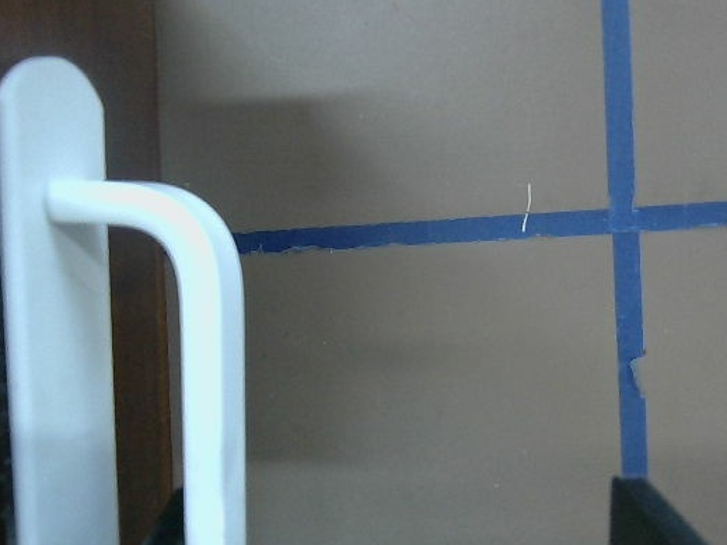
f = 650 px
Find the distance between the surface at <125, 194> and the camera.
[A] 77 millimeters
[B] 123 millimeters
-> [B] 123 millimeters
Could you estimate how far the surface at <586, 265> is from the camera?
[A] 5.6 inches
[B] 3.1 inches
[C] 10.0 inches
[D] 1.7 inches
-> [C] 10.0 inches
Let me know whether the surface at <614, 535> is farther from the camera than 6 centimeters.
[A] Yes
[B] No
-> [A] Yes
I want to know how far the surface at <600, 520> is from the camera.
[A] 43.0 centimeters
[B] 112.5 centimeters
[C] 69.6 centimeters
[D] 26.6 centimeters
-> [D] 26.6 centimeters
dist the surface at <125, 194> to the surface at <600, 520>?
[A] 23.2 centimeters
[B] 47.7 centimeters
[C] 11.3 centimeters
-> [A] 23.2 centimeters
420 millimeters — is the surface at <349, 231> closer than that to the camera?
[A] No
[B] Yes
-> [B] Yes
